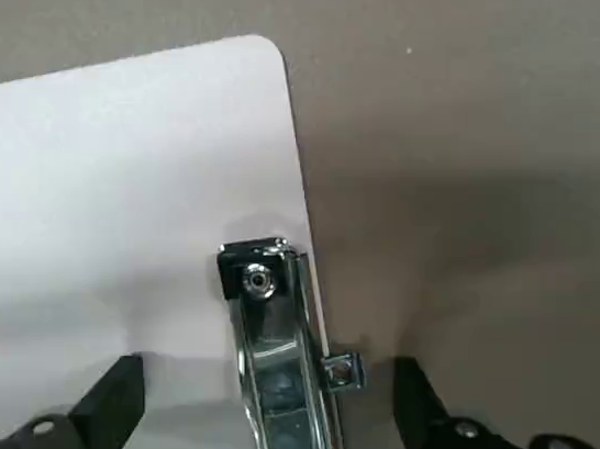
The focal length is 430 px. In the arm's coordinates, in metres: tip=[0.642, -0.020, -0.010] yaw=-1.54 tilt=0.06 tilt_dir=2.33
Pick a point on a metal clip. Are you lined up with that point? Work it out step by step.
Metal clip: pixel (281, 361)
Spot straight below the gripper: (271, 363)
Error right in the image ≈ 0.005 m
Error up in the image ≈ 0.012 m
Image right, in the arm's axes = (cos(yaw), sin(yaw)) = (cos(-1.54), sin(-1.54)) = (0.031, -1.000)
Image up, in the arm's axes = (-sin(yaw), cos(yaw)) = (1.000, 0.031)
Move = error right * image right + error up * image up = 0.005 * (0.031, -1.000) + 0.012 * (1.000, 0.031) = (0.012, -0.005) m
New position = tip + move = (0.642, -0.020) + (0.012, -0.005) = (0.654, -0.025) m
Length of the move = sqrt(0.012^2 + (-0.005)^2) = 0.013 m
Lined up (within 0.02 m)? 0.013 < 0.02, so yes
